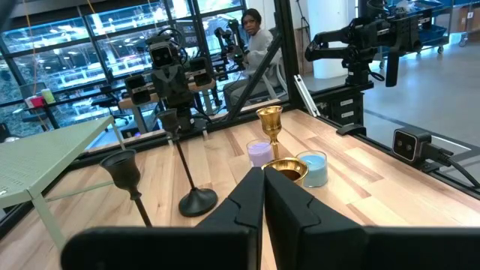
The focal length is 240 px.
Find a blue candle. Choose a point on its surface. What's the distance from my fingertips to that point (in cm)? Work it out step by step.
Where the fingertips would meet: at (264, 180), depth ≈ 11.0 cm
Blue candle: at (316, 179), depth ≈ 39.2 cm
Forward = object depth − fingertip depth = 39.2 − 11.0 = 28.2 cm
Right of the fingertips ≈ 11.0 cm
Down from the fingertips ≈ 4.9 cm
Straight-line distance = √(forward² + right² + down²) = √(28.2² + 11.0² + 4.9²) = 30.7 cm
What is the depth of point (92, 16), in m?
3.77
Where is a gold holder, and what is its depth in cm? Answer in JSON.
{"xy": [268, 113], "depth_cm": 28.7}
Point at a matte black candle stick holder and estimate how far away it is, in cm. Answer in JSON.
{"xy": [199, 201], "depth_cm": 40.6}
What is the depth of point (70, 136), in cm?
42.7
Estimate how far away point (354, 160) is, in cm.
44.6
